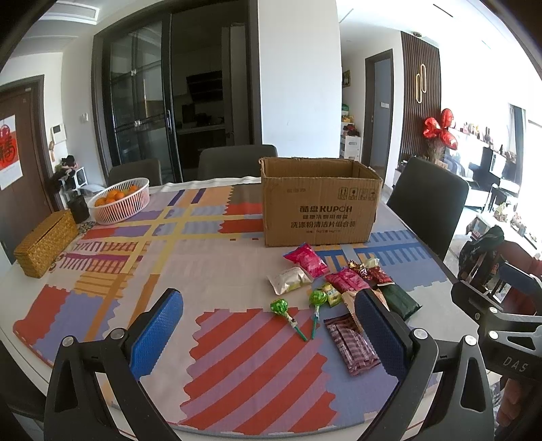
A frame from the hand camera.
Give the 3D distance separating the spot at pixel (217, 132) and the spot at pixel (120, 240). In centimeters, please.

About 315.3 centimeters.

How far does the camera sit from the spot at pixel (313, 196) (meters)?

The camera is 0.363 meters from the spot at pixel (313, 196).

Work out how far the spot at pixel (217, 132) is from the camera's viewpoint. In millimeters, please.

It's roughly 3114 millimeters from the lens.

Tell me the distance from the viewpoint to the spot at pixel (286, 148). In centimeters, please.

Roughly 146.8 centimeters.

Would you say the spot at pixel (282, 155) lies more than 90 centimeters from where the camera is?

Yes

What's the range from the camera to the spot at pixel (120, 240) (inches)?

Estimated at 18.2 inches.

